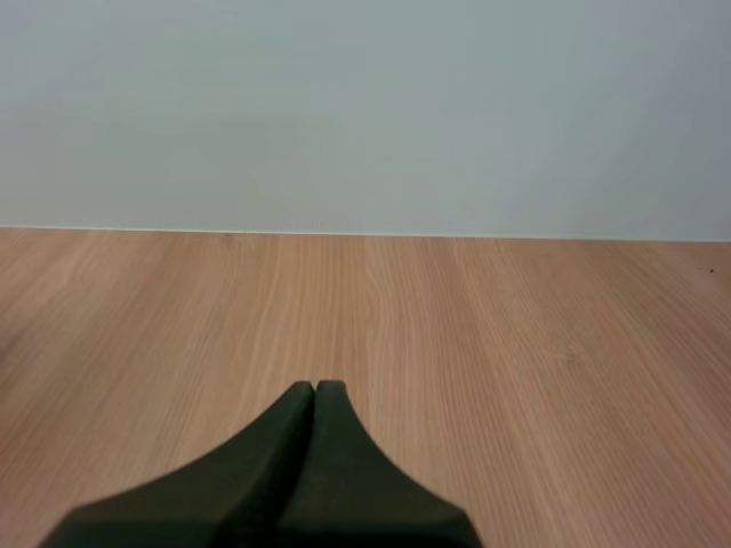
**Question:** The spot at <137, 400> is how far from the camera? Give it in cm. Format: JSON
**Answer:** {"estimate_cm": 26.6}

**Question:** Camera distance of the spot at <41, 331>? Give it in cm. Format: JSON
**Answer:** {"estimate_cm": 30.9}

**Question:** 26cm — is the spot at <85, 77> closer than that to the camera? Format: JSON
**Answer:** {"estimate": false}

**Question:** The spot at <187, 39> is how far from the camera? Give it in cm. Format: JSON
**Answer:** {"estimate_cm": 33.2}

